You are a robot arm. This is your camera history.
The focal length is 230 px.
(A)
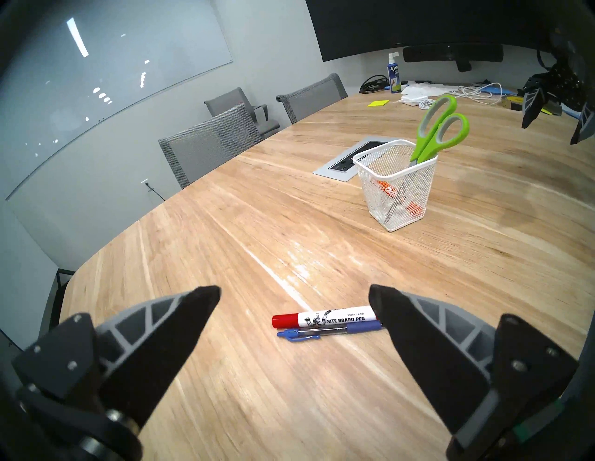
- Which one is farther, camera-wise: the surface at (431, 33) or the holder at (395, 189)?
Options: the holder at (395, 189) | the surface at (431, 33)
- the surface at (431, 33)
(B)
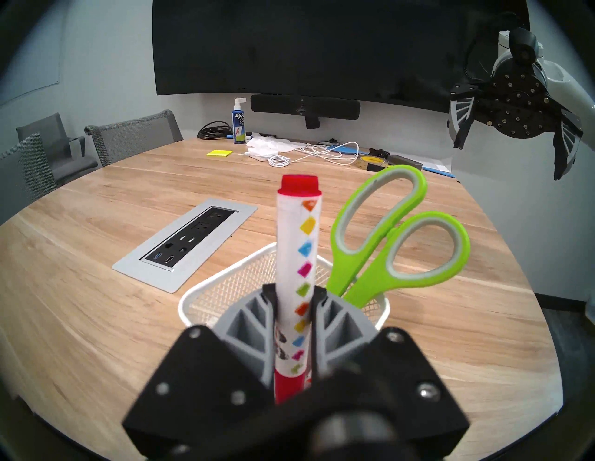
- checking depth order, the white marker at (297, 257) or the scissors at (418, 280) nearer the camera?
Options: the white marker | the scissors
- the white marker
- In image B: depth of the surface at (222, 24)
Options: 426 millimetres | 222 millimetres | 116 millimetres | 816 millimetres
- 816 millimetres
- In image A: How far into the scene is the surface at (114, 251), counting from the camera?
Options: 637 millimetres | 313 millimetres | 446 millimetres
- 637 millimetres
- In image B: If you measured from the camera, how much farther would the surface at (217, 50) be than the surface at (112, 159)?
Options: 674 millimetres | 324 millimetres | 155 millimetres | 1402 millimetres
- 155 millimetres
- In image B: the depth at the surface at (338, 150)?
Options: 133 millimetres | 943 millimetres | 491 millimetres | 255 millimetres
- 943 millimetres
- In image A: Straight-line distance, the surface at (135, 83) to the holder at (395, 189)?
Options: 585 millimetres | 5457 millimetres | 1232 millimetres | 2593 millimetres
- 2593 millimetres
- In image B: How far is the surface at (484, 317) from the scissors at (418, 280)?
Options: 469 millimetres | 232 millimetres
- 232 millimetres
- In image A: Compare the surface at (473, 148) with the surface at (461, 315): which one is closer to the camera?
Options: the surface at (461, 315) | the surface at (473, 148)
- the surface at (461, 315)
